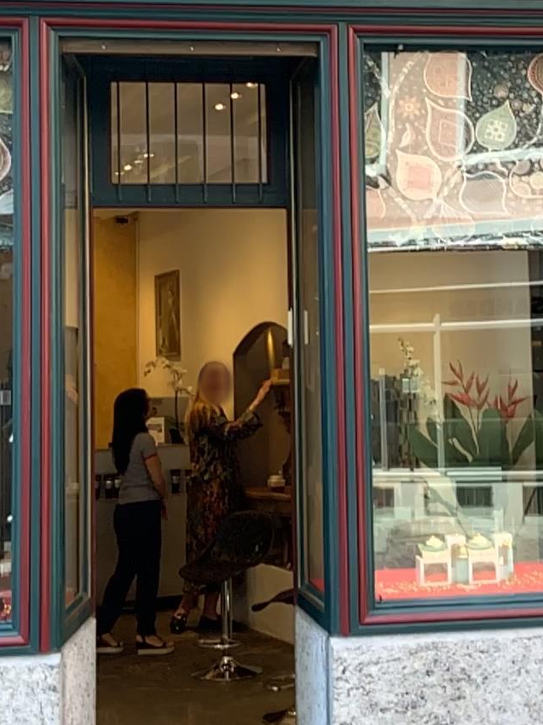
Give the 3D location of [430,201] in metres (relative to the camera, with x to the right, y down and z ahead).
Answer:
(0.57, -0.58, 4.86)

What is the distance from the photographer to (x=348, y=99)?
15.5 ft

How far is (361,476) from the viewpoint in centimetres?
472

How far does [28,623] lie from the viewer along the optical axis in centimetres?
459

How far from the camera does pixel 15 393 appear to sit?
15.1ft

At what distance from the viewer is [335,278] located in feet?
15.4

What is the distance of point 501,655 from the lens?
4641 mm

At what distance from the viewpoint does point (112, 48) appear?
15.4 feet

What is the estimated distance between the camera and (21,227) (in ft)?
15.1

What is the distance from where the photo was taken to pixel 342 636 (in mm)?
4712
